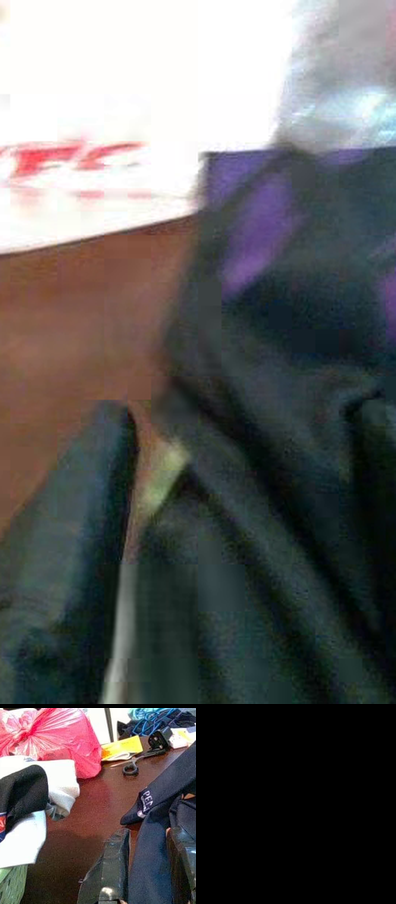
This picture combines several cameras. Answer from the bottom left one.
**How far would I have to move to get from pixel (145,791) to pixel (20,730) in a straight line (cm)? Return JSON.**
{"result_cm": 28.2}

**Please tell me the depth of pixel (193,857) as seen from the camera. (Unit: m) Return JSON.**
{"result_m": 0.073}

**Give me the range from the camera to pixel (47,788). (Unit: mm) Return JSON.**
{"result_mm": 150}

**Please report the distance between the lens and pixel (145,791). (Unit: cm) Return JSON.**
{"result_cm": 24.4}

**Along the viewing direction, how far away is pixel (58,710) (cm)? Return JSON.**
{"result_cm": 42.3}

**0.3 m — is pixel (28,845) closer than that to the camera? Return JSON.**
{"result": true}

